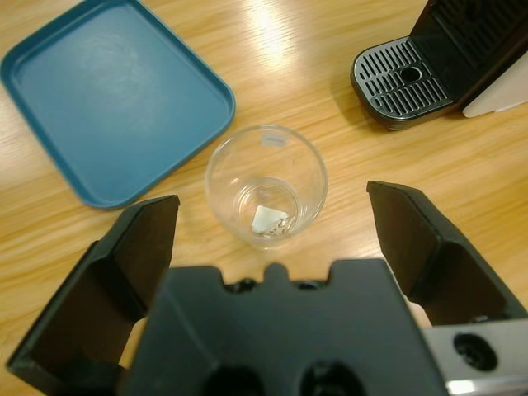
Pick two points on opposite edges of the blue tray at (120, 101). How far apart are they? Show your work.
True size ≈ 17.2 cm
Edges: (44, 145), (182, 42)
Size in pixels = √((182 − 44)² + (145 − 42)²) = 172 px
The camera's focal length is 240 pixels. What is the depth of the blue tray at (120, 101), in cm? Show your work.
Distance = focal length × true size / size in pixels = 240 × 17.2 / 172 = 24.0 cm
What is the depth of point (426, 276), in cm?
7.9
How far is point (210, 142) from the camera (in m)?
0.238
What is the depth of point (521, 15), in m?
0.146
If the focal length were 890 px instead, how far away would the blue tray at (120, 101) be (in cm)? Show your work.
Distance = focal length × true size / size in pixels = 890 × 17.2 / 172 = 89.0 cm
